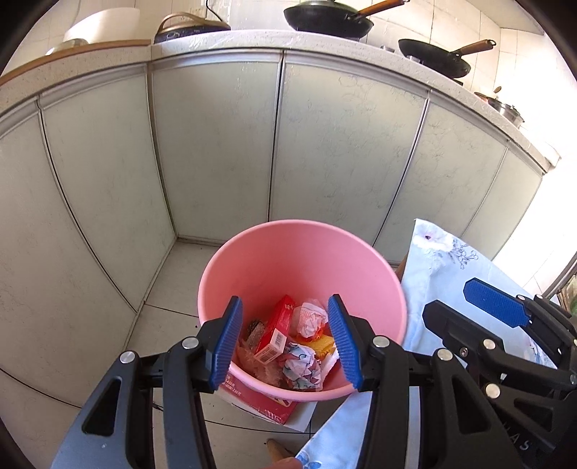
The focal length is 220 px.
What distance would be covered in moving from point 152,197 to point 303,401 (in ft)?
2.305

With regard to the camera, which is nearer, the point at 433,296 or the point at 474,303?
the point at 474,303

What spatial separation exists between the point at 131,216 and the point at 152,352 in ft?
1.357

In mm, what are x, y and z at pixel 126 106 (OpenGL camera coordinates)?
(-404, 349, -365)

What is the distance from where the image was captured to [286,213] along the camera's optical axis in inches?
28.38

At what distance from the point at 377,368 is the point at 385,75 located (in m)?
0.605

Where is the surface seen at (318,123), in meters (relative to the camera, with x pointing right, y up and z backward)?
(0.081, 0.314, -0.510)

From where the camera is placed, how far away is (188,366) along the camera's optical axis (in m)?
0.063

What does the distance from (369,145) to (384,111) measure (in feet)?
0.363

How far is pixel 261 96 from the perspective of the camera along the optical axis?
0.465 metres

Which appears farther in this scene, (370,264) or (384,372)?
(370,264)

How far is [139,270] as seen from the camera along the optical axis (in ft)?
1.924

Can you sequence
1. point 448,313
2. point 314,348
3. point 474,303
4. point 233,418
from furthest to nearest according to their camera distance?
point 233,418 > point 314,348 > point 474,303 > point 448,313

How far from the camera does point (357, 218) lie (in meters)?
0.712

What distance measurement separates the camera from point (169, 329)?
1.982 ft

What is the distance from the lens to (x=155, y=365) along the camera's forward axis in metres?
0.065

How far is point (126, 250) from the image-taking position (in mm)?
511

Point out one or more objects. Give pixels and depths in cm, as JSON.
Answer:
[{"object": "red carton", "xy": [275, 331], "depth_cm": 28.9}, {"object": "pink bin", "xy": [303, 260], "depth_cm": 32.9}, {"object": "patterned paper ball", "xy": [301, 364], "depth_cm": 27.4}]
